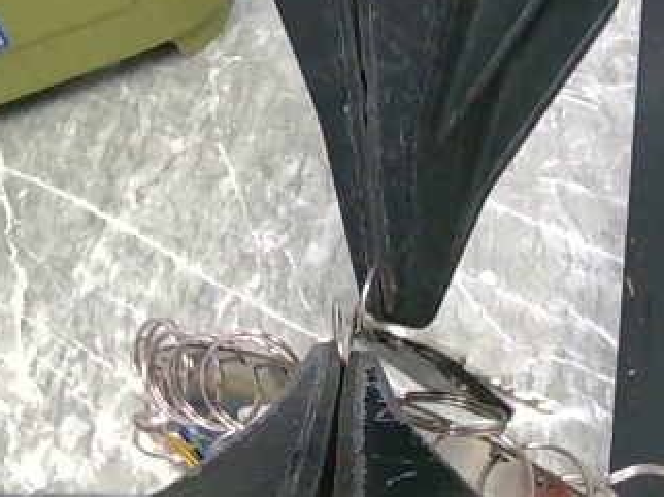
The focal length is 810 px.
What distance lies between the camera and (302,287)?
46.4 centimetres

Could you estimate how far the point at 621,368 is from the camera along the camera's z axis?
15.86 inches

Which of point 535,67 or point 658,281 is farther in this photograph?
point 658,281

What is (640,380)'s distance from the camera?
0.40 metres

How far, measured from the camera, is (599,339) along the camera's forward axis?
16.24 inches

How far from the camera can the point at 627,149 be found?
482 mm

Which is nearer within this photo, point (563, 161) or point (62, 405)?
point (62, 405)

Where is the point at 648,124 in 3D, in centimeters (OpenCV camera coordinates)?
(19.9, -7.8, 49.7)

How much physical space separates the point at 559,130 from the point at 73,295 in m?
0.31

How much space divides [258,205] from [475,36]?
0.38 meters

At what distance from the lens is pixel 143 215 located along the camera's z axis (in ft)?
1.70

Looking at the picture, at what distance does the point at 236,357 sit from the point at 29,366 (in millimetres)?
122

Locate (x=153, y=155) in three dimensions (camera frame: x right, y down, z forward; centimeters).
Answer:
(-11.8, -6.2, 55.0)

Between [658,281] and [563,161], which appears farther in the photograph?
[563,161]

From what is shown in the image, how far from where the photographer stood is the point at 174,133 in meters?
0.56

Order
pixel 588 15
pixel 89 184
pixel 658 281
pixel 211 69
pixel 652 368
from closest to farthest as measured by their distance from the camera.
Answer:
pixel 588 15
pixel 652 368
pixel 658 281
pixel 89 184
pixel 211 69

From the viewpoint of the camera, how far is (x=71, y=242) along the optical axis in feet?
1.69

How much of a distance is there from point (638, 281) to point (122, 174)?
1.089 feet

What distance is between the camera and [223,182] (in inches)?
20.61

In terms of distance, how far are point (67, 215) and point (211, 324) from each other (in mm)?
140

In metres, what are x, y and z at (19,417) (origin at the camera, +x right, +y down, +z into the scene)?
(-0.170, 0.092, 0.447)

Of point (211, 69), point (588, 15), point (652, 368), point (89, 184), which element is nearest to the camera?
point (588, 15)

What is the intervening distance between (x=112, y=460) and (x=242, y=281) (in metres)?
0.12
